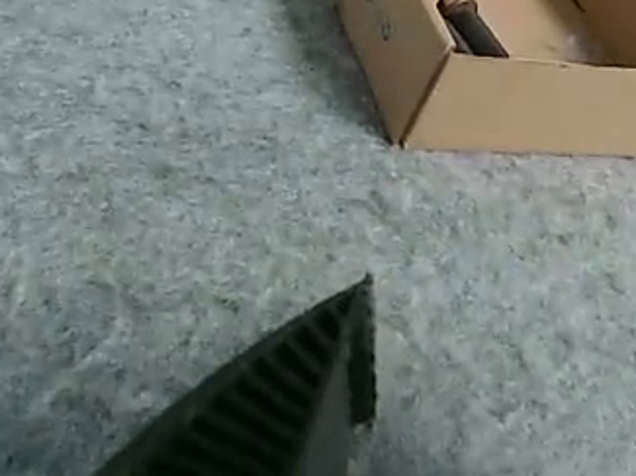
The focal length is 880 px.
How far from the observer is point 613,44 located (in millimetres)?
420

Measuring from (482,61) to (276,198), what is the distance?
8.5 centimetres

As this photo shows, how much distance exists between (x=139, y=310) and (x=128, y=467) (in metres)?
0.160

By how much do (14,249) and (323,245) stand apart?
0.294ft

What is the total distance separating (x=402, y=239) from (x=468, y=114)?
0.058m

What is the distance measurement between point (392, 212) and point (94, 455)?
12.7 cm

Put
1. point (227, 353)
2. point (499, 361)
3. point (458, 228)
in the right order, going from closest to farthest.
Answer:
point (227, 353), point (499, 361), point (458, 228)

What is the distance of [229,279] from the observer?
0.879 feet

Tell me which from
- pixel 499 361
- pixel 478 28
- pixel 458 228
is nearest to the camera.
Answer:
pixel 499 361

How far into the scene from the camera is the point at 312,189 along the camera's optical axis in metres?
0.302

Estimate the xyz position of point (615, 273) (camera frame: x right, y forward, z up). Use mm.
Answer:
(111, 322, -14)

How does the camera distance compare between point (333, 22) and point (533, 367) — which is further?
point (333, 22)

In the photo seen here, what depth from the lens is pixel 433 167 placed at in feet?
1.076

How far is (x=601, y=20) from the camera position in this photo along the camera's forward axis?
42.8 centimetres

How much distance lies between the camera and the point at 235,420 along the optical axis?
0.335ft

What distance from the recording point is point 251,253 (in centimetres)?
27.6

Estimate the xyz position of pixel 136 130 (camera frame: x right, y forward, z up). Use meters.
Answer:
(-0.058, 0.295, 0.035)

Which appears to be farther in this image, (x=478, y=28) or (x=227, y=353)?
(x=478, y=28)

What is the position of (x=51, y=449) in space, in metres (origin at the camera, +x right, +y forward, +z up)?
(-0.061, 0.222, -0.049)

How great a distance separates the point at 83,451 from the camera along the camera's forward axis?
0.224 meters

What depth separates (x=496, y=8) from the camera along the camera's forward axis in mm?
416

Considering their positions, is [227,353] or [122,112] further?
[122,112]

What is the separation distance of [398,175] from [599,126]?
9.2 cm
